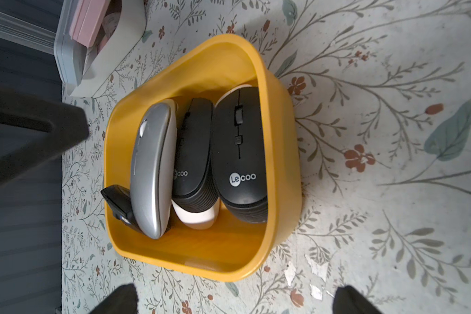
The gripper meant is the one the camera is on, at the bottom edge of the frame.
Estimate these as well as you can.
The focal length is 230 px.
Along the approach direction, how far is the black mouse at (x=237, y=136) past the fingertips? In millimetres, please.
Along the gripper's pointing direction, the black mouse at (x=237, y=136) lies ahead of the fingertips by 101 mm.
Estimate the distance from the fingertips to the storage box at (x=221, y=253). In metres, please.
The separation between the fingertips and the storage box at (x=221, y=253) measures 0.111 m.
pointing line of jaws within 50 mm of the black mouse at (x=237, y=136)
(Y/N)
Y
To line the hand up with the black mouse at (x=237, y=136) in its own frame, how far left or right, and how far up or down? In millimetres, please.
To center the black mouse at (x=237, y=136) on the tool axis, the gripper moves 2 mm to the left and 28 mm up.
